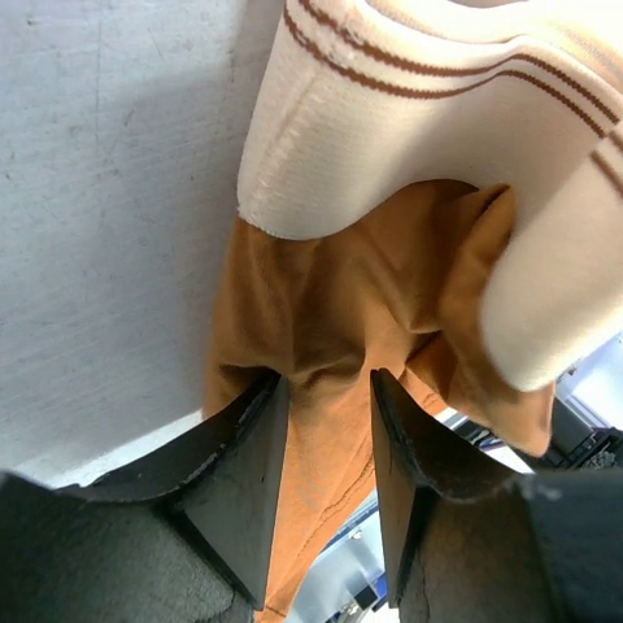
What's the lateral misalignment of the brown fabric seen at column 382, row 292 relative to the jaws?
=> 1.4 centimetres to the right.
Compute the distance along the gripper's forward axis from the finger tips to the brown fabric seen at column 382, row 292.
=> 0.5 centimetres from the fingertips.
